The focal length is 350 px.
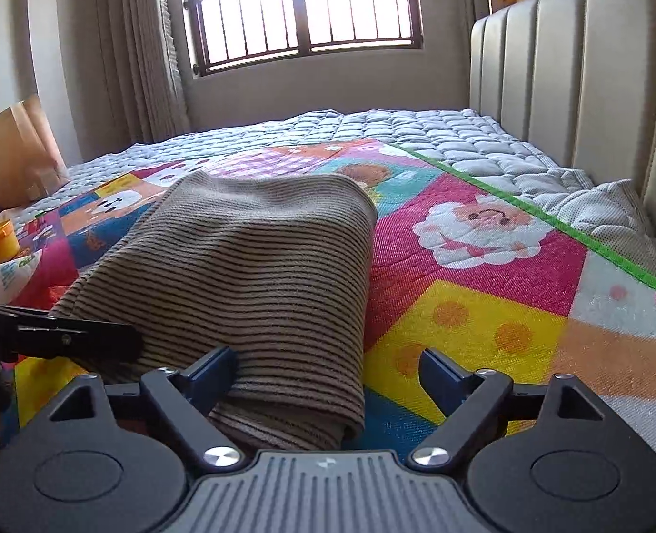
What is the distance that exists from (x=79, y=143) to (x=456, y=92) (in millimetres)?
2248

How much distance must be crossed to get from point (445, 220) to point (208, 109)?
84.01 inches

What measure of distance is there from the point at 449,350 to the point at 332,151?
47.0 cm

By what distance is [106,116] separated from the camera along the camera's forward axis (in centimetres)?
191.3

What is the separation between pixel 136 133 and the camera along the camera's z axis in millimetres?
2024

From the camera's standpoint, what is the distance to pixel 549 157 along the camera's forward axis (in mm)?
508

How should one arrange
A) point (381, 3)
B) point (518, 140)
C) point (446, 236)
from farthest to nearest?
point (381, 3) > point (518, 140) > point (446, 236)

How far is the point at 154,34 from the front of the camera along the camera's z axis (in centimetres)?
165.5

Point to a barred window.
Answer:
(303,3)

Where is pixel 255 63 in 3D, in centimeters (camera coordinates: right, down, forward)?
(-43.3, -121.5, 184.6)

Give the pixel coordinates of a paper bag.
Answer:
(13,155)

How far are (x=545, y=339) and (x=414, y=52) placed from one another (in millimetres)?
2000

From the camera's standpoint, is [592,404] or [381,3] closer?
[592,404]

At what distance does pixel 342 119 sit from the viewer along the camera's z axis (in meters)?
0.988

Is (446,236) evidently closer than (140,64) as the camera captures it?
Yes

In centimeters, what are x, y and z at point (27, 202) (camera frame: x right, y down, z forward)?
(-97.4, -20.9, 83.1)

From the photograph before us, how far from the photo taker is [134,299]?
15.2 centimetres

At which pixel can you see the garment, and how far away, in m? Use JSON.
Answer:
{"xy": [246, 270], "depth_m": 0.157}

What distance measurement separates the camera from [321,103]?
6.314 feet

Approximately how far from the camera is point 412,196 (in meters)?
0.380
